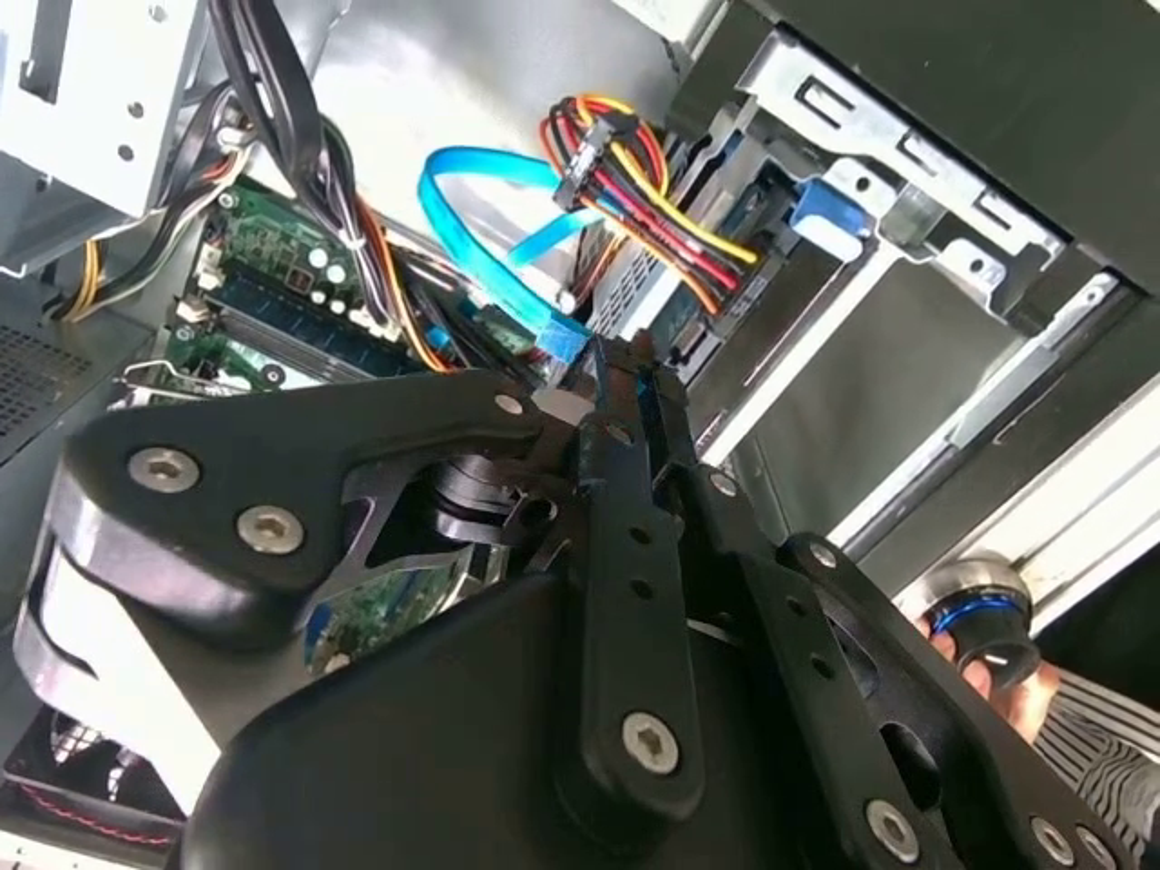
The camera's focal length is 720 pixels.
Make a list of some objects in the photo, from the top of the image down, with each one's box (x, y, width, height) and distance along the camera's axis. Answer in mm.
- black cable bundle: [210, 0, 243, 372]; 181 mm
- black cable bundle: [163, 82, 69, 121]; 225 mm
- green circuit board: [218, 183, 143, 120]; 310 mm
- green circuit board: [165, 326, 154, 67]; 340 mm
- green circuit board: [306, 564, 154, 112]; 442 mm

